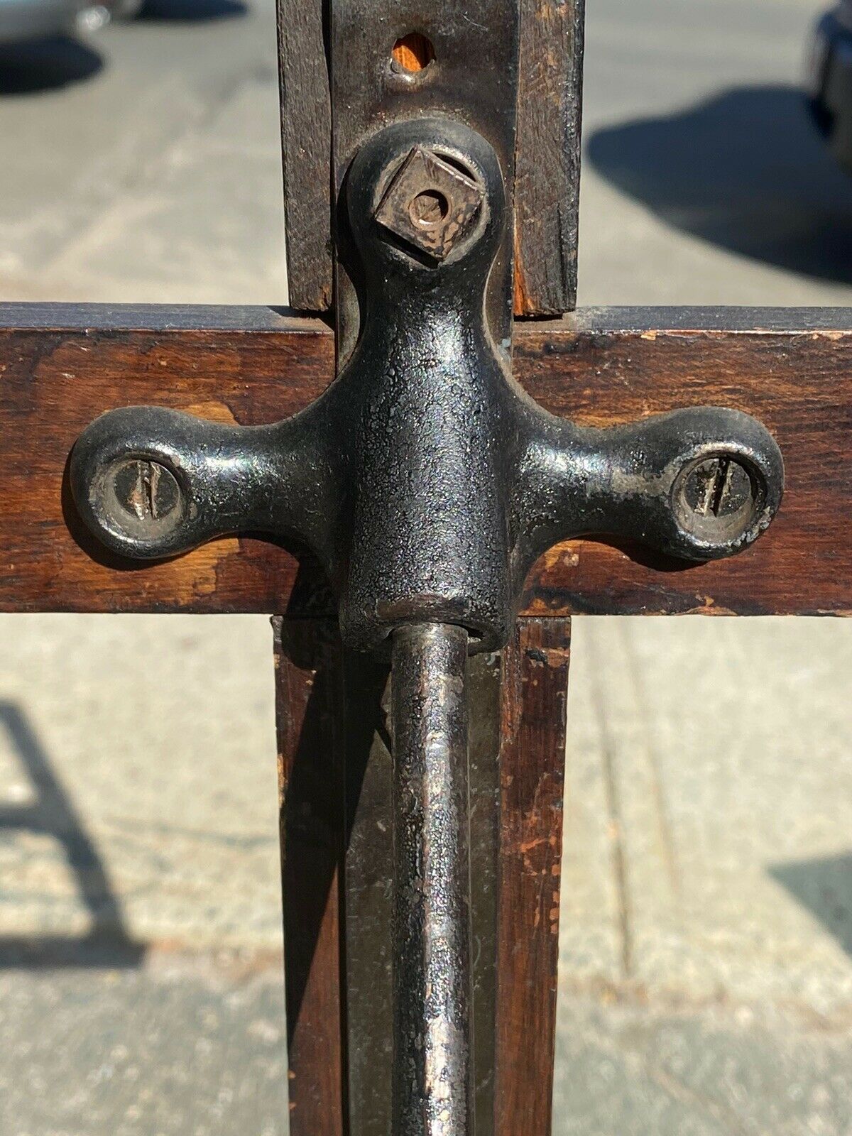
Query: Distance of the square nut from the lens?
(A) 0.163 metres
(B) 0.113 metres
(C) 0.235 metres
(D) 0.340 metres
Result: (D) 0.340 metres
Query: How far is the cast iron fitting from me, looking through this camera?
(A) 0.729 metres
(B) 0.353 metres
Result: (B) 0.353 metres
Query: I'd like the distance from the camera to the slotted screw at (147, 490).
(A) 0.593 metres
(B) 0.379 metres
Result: (B) 0.379 metres
